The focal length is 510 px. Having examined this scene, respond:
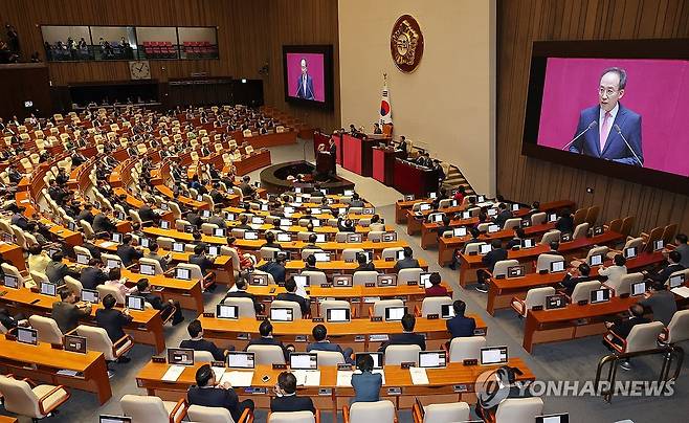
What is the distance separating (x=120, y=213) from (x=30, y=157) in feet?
30.0

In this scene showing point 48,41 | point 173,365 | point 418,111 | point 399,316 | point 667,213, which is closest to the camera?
point 173,365

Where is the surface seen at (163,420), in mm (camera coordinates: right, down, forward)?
(-2256, 2609, 6398)

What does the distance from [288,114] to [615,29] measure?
80.2ft

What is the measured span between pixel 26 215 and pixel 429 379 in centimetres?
1325

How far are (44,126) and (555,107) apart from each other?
26.6m

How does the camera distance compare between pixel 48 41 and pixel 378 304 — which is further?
pixel 48 41

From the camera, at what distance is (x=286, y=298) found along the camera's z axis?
9.41 metres

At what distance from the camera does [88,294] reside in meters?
9.56

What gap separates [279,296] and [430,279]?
2837 millimetres

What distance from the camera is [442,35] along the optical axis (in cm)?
1988

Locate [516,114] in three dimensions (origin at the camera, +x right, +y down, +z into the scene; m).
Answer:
(6.00, -3.37, 17.84)

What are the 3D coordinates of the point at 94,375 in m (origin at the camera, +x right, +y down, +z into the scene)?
(-3.82, 2.51, 7.84)

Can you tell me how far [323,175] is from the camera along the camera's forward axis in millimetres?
22562

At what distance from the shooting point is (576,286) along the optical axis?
31.2 ft

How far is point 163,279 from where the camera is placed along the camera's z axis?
10.8 meters

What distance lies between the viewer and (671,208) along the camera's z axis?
13.3m

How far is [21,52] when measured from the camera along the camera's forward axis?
3105 centimetres

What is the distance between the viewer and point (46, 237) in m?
13.4

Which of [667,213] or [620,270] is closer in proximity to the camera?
[620,270]

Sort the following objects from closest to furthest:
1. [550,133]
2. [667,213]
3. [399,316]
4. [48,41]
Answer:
[399,316], [667,213], [550,133], [48,41]

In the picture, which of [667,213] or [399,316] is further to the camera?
[667,213]

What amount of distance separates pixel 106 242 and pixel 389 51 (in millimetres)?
15644
